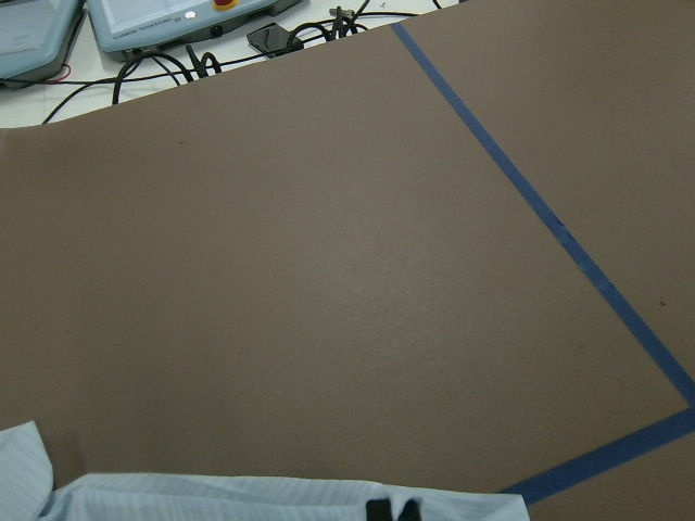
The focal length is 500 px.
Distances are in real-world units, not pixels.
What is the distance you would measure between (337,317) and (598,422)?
0.145 metres

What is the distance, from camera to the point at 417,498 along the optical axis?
229 mm

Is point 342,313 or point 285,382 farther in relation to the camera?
point 342,313

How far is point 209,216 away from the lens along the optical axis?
35.2 cm

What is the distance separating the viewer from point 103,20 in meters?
0.696

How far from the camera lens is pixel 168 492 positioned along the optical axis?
0.798ft

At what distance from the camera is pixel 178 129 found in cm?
41.3

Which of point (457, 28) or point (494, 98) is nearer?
point (494, 98)

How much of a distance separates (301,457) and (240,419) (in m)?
0.039

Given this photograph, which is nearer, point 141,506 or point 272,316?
point 141,506

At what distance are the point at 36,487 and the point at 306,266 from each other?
0.601ft

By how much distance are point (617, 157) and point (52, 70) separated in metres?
0.681

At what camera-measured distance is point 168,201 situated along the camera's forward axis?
0.366 metres

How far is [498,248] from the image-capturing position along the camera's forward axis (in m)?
0.311

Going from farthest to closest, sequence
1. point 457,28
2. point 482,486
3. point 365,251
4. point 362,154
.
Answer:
point 457,28 → point 362,154 → point 365,251 → point 482,486

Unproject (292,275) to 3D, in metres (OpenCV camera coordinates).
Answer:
(-0.035, 0.010, 0.315)

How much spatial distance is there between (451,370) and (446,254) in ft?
0.253

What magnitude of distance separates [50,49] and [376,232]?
0.587m

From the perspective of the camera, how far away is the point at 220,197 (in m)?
0.363

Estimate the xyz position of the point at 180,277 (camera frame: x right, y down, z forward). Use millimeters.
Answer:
(-108, 12, 323)

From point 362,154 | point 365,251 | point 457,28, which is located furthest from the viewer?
point 457,28

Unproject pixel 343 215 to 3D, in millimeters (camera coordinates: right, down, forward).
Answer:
(-4, -29, 340)

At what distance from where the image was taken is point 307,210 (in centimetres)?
34.7
